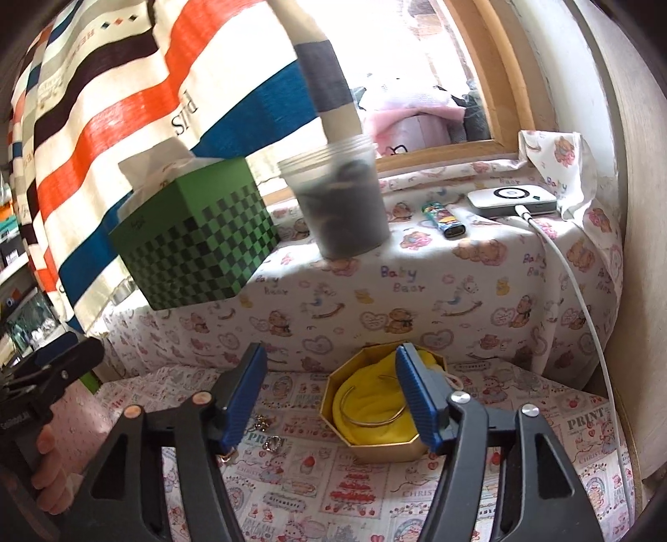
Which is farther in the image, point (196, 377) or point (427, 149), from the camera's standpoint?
point (196, 377)

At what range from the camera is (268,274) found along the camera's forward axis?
10.14 inches

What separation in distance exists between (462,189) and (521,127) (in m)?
0.147

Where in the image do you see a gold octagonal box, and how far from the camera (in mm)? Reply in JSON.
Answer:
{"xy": [386, 448], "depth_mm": 164}

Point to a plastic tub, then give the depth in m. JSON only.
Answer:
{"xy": [340, 204], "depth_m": 0.212}

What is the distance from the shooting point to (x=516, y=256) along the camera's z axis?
0.573 feet

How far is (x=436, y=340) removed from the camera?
0.804 ft

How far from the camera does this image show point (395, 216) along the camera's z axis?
0.939 feet

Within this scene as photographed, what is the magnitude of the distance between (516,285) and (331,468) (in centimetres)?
23.8

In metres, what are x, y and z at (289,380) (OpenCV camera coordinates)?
(-0.055, 0.128, 0.311)

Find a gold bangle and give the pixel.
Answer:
(371, 413)

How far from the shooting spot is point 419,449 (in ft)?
0.543

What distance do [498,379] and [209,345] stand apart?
37.8 cm

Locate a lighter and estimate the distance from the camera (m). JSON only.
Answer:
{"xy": [444, 217], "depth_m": 0.221}

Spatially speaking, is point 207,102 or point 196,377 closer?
point 207,102

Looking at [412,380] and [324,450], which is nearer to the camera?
[412,380]

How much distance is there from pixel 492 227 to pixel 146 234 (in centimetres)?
34.1

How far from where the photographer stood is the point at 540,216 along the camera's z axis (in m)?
0.174

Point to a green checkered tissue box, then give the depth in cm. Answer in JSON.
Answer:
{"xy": [196, 250], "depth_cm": 22.0}

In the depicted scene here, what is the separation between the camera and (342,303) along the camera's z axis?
9.71 inches

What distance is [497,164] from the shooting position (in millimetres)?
236

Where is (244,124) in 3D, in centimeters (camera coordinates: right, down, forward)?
(-9.8, -17.4, 23.3)
